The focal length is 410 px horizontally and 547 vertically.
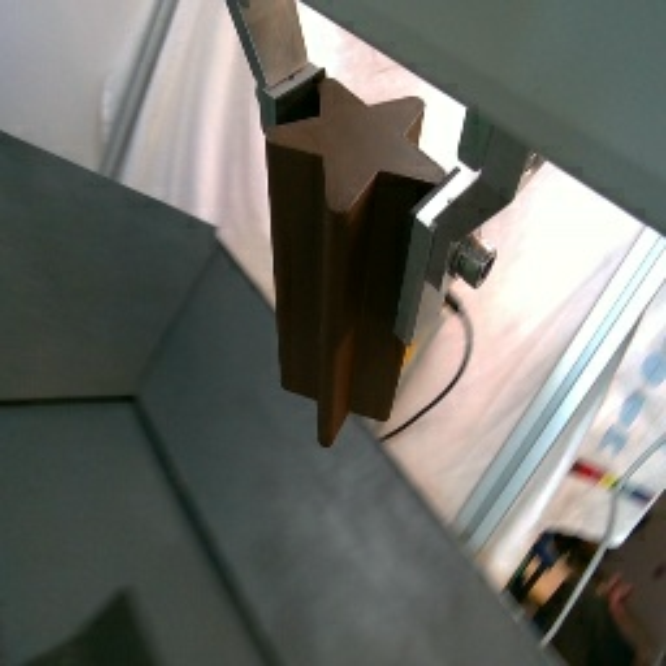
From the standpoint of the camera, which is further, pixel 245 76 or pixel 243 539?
pixel 245 76

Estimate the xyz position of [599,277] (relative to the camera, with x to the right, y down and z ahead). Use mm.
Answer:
(329, -53, 483)

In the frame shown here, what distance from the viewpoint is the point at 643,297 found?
44.0 centimetres

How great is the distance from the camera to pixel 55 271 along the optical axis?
1.461 feet

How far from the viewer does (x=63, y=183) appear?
0.457m

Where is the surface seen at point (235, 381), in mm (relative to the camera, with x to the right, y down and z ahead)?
(-117, 44, 530)

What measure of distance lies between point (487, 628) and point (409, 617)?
0.079m

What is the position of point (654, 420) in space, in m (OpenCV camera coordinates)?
(0.394, 0.076, 0.483)

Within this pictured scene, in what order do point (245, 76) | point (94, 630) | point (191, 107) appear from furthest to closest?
point (191, 107) > point (245, 76) > point (94, 630)

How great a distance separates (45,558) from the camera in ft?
1.095

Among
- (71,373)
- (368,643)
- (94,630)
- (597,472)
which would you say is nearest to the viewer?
(94,630)

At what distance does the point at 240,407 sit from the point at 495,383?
327 millimetres

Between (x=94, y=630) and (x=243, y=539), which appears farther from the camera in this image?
(x=243, y=539)

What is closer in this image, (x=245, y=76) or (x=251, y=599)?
(x=251, y=599)

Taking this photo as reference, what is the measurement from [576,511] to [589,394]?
0.124 metres

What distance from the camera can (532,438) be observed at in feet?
1.550

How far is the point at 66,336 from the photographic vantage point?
1.480 feet

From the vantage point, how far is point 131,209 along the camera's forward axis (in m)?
0.525

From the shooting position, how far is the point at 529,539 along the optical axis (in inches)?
18.89

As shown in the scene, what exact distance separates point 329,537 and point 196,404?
0.678ft

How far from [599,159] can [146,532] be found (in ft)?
1.457

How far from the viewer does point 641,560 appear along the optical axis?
44.11 inches

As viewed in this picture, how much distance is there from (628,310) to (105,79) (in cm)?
102.4
